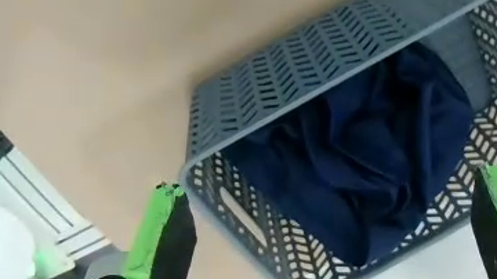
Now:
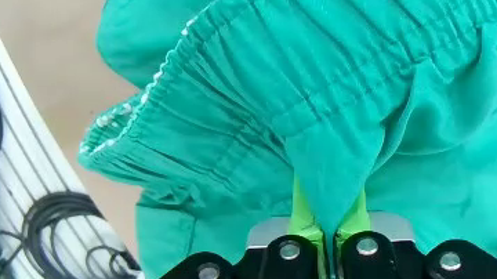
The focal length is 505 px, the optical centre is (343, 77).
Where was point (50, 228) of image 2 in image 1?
out of view
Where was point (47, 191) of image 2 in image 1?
out of view
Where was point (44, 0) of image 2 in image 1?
out of view
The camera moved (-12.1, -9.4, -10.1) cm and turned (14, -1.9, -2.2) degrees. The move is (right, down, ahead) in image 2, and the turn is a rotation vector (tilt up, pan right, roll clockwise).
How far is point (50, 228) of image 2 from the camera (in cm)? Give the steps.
In image 1: out of view, so can't triangulate
Depth ≈ 60.1 cm
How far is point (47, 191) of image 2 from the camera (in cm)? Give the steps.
In image 1: out of view, so can't triangulate
Depth ≈ 59.0 cm
